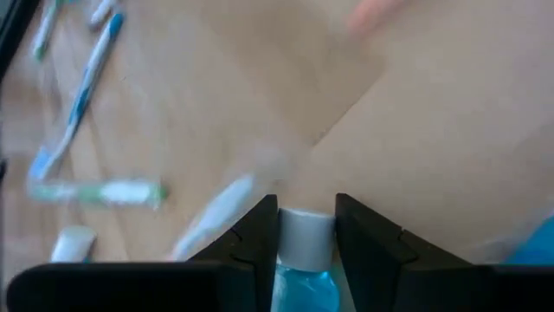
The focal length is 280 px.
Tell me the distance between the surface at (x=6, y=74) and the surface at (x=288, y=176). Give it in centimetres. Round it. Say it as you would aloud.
Sixty-seven centimetres
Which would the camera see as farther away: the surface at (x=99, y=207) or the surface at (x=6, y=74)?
The surface at (x=6, y=74)
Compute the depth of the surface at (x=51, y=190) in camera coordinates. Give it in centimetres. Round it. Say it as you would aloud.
Twenty-nine centimetres
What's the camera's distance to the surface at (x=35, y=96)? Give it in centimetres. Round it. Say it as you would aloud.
Thirty-nine centimetres
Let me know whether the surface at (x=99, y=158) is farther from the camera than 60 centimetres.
Nope
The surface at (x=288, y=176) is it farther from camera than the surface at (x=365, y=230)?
Yep
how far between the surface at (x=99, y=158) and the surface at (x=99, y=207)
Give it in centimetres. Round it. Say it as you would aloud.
Five centimetres
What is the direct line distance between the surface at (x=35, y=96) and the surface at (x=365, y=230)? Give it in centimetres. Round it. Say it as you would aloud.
Fifty centimetres
